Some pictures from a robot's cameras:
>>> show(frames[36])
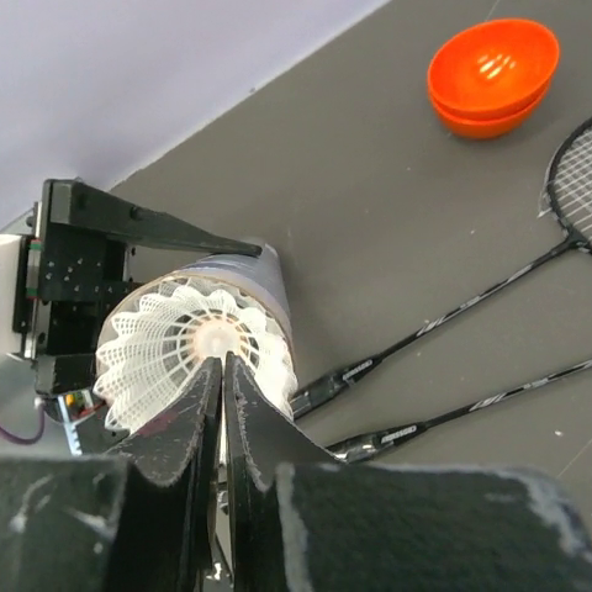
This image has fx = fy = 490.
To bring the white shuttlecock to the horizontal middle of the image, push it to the right.
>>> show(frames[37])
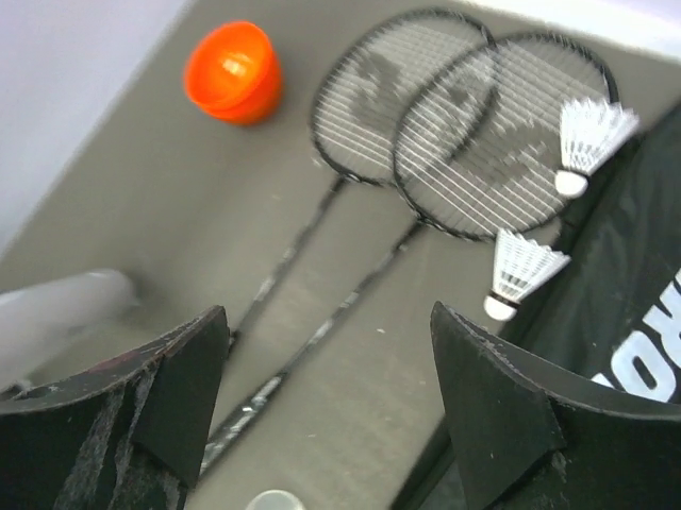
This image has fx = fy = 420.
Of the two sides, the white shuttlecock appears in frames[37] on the right.
